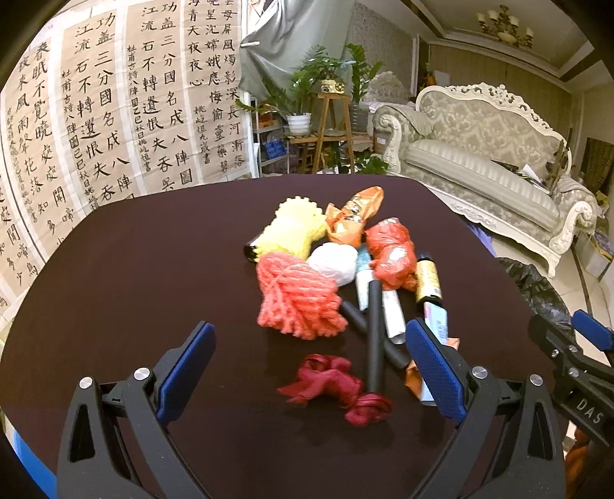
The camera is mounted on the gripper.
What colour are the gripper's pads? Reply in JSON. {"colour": "blue"}
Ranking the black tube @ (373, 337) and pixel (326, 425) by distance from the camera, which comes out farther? the black tube @ (373, 337)
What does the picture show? A gripper is held over a dark table with a cluster of colourful small objects in a living room.
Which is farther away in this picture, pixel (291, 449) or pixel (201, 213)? pixel (201, 213)
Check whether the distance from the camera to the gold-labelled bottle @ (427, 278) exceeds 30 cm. no
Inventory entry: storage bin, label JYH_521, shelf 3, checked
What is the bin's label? The bin's label is JYH_521.
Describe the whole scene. A gripper with two black fingers reaches over a dark table holding a pile of small items, including bundles of yarn, crumpled wrappings, dark rods and a small bottle. Behind the table are an ornate pale sofa and some potted plants. Large sheets of handwritten Chinese characters hang on the left.
